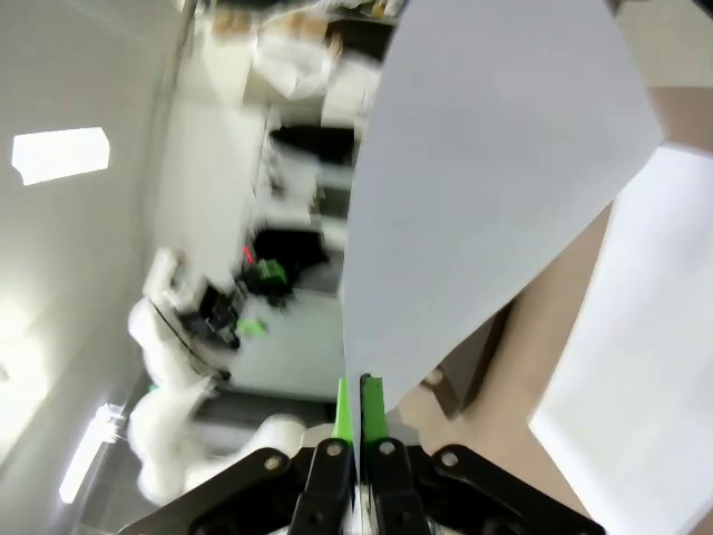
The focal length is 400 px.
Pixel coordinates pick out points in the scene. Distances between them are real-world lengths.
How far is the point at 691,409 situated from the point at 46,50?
9.554 ft

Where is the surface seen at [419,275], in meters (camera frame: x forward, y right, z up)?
(0.132, 0.020, 0.002)

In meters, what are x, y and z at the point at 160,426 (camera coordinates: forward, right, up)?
(0.770, -0.430, -0.315)

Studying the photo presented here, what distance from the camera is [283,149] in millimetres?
3798

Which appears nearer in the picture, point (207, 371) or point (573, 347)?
point (573, 347)

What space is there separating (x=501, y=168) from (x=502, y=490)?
3.89 inches

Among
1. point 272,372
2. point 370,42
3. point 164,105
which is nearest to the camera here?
point 370,42

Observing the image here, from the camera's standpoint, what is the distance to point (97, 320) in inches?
126.95

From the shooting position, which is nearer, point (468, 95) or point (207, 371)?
point (468, 95)

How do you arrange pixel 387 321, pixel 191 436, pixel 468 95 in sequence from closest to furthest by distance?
pixel 468 95, pixel 387 321, pixel 191 436

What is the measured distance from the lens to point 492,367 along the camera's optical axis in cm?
48.5

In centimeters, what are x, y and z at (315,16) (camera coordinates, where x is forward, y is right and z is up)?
(164.0, -20.2, 127.9)

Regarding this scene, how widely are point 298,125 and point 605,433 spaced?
384.3 centimetres

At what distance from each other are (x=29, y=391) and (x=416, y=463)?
3.110 meters

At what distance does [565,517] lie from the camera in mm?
70

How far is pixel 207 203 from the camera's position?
4.115 meters

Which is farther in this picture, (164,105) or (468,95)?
(164,105)

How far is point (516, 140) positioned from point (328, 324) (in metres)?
4.681

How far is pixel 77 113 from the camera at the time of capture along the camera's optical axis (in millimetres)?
2189

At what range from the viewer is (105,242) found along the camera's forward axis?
317.1cm

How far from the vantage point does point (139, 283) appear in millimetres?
4206

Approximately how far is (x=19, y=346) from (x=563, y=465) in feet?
9.511

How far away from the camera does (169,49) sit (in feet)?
11.229
